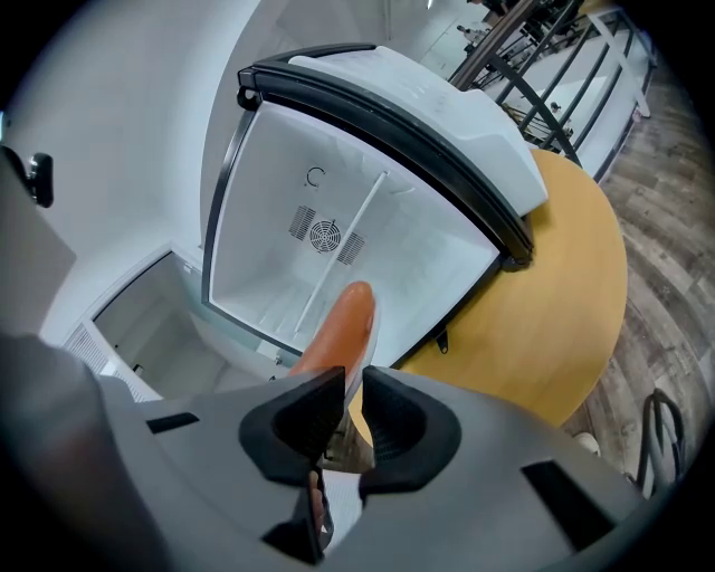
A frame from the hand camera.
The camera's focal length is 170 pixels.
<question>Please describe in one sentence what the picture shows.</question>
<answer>A gripper with black-tipped fingers is positioned before an open, white-lined mini fridge that rests on a round wooden table, with a reddish-brown elongated object between the gripper and the fridge.</answer>
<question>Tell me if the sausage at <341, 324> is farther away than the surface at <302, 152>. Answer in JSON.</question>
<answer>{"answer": false}</answer>
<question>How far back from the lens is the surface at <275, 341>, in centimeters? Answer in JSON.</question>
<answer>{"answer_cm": 33.2}</answer>
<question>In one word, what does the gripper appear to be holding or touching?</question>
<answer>Sausage</answer>
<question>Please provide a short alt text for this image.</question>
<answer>Wide-angle view from a gripper facing an open, empty compact refrigerator on a table.</answer>
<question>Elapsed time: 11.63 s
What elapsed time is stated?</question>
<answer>The stated elapsed time is 11.63 s.</answer>
